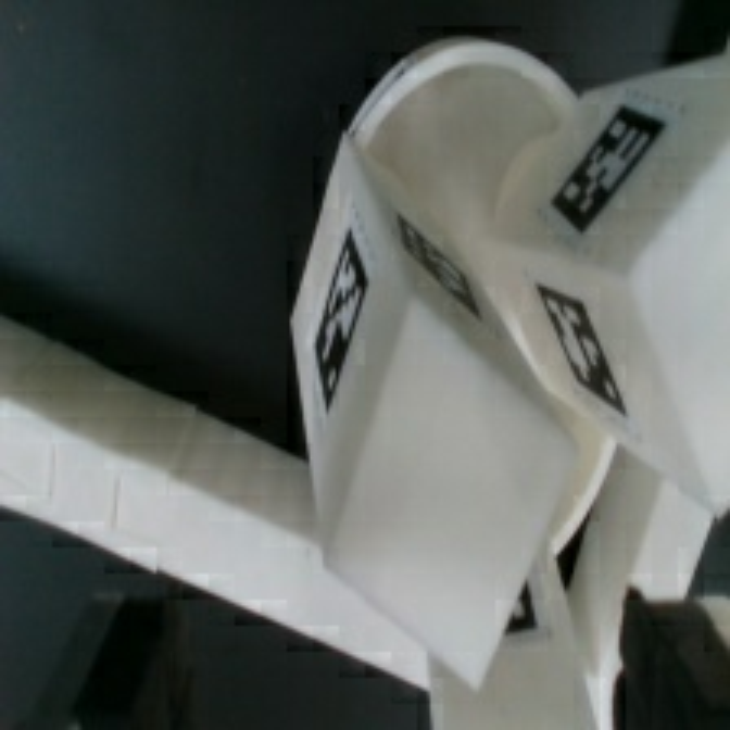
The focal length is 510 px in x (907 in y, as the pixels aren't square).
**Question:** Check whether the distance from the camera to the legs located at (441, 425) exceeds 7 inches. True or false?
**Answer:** false

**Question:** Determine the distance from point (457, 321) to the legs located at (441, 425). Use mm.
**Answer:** 12 millimetres

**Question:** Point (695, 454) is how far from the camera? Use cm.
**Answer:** 9.8 centimetres

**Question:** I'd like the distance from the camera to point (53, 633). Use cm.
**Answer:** 21.2 centimetres

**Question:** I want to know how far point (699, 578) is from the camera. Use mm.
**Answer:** 212 millimetres

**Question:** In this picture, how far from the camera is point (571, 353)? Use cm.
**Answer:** 13.1 centimetres

